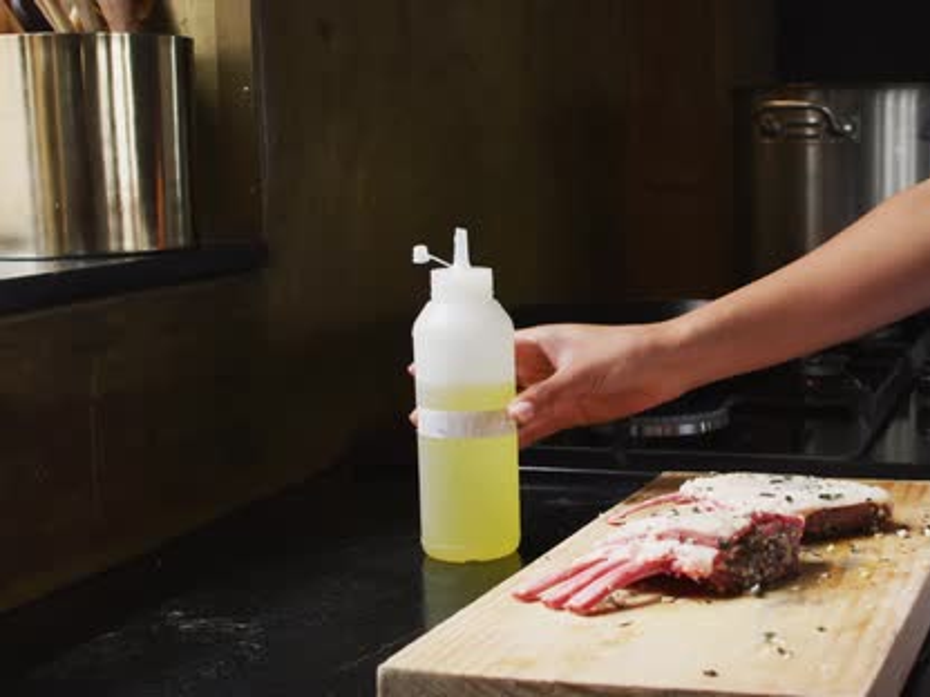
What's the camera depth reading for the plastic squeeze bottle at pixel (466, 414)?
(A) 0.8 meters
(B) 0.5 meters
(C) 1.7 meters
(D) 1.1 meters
(C)
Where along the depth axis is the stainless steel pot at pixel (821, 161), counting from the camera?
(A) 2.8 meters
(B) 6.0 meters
(A)
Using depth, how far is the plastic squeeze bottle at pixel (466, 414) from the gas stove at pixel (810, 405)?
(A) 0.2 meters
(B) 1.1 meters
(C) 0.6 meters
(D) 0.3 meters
(C)
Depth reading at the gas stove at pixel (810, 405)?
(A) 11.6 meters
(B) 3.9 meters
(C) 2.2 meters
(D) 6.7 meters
(C)
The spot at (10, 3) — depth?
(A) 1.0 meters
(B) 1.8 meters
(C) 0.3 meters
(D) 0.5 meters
(B)
